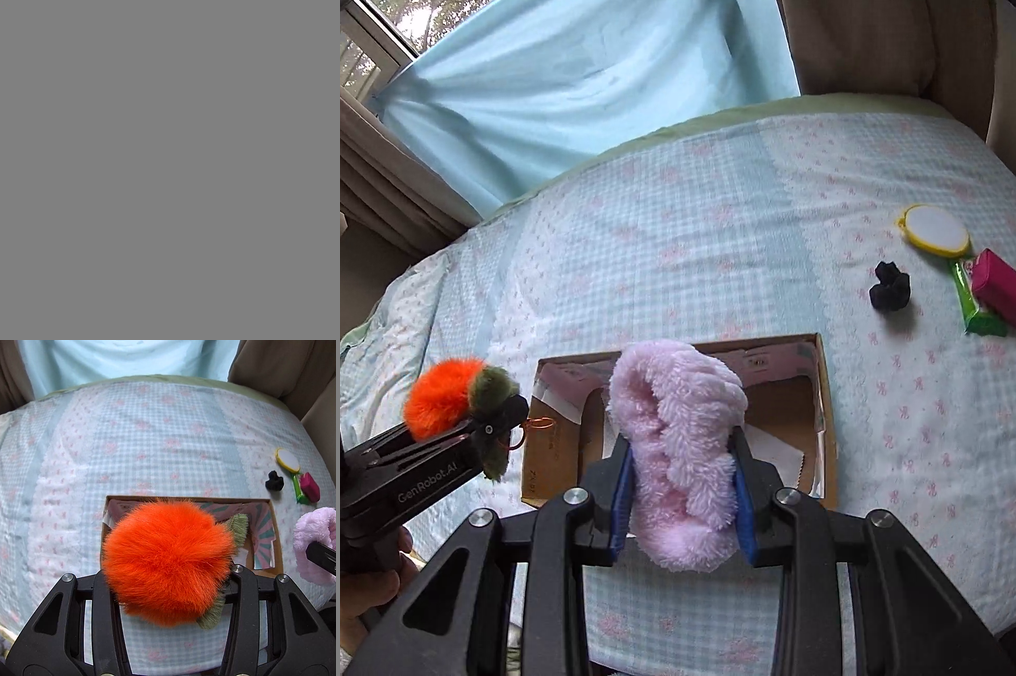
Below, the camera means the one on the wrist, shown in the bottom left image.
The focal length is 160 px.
For this image, determine the depth of the fluffy orange pom-pom located at (x=168, y=560). Report lengths in cm.
approx. 6.6 centimetres
Give the 3D distance separating the spot at (x=139, y=460) and the fluffy orange pom-pom located at (x=168, y=560). Report lengths in cm.
approx. 36.5 centimetres
Where along the depth axis is the open cardboard box located at (x=277, y=544), counting from the camera in cm?
approx. 25.7 centimetres
